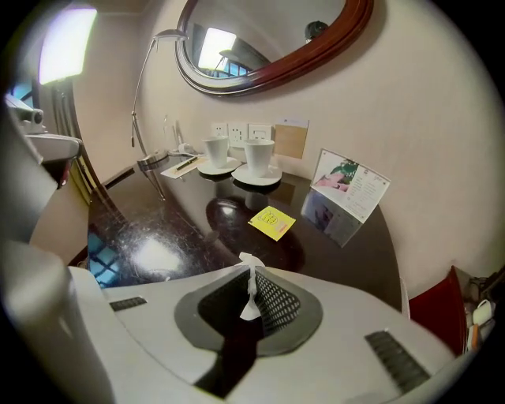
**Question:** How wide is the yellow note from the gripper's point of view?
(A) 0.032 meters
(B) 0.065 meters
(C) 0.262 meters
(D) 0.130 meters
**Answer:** (B)

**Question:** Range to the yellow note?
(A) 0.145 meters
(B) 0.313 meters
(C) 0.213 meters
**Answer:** (C)

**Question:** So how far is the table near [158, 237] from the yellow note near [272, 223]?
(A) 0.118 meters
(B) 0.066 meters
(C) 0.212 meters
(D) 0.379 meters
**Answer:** (C)

